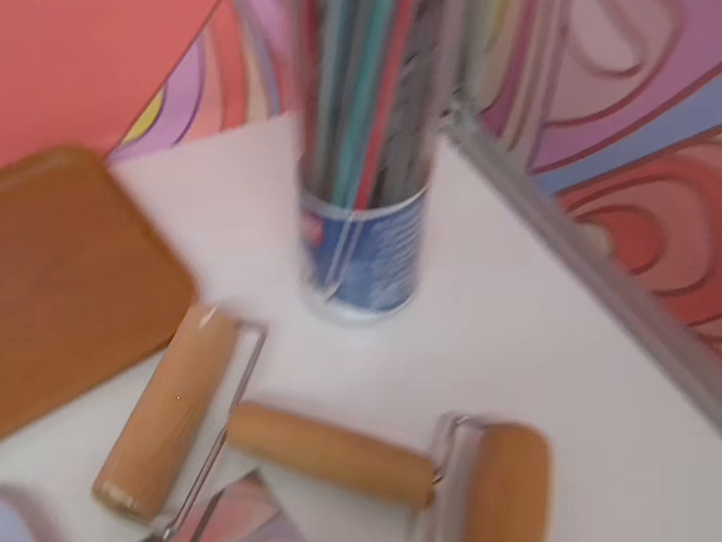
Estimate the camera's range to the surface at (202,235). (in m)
approx. 0.405 m

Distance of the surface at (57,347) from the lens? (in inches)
approx. 12.8 in

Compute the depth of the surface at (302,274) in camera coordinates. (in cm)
approx. 34.6 cm

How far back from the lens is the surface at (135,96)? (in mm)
approx. 450 mm

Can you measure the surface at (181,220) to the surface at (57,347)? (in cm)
approx. 12.9 cm

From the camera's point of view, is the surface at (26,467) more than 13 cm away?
yes

